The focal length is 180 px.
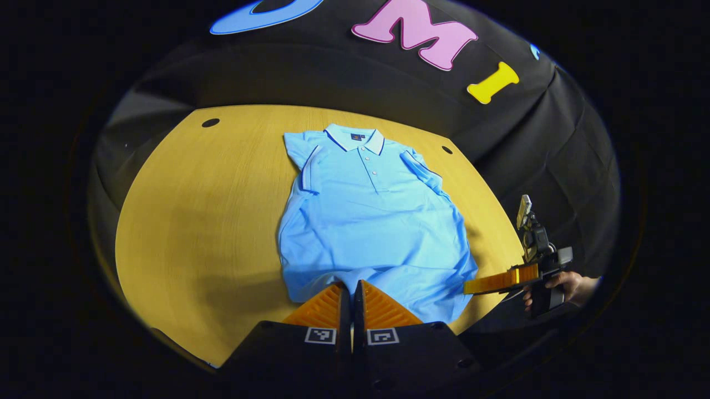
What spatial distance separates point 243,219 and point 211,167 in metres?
0.16

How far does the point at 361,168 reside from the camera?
379 millimetres

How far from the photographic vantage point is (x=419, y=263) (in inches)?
10.39

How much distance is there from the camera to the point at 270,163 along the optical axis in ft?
1.03

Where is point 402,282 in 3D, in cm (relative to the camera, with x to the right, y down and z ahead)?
(6.9, 12.7, 22.3)

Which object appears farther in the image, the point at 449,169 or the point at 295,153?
the point at 449,169

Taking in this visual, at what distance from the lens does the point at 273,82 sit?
0.35 meters

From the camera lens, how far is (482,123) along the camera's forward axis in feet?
1.94

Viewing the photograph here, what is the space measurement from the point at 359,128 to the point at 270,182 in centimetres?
34.2

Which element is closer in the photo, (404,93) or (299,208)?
(299,208)

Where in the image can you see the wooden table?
(199,221)

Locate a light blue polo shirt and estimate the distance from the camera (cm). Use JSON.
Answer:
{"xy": [371, 221], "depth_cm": 29.3}

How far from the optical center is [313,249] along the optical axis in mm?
233

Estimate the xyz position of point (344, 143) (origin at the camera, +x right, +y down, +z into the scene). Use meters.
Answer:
(-0.026, -0.171, 0.416)

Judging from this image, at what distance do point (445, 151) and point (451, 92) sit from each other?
10.86 inches

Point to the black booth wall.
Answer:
[554,149]

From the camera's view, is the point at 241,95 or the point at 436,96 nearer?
the point at 241,95

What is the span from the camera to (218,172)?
0.26 metres

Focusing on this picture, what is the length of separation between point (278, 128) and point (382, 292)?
46.0 cm

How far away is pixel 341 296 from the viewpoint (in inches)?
4.34
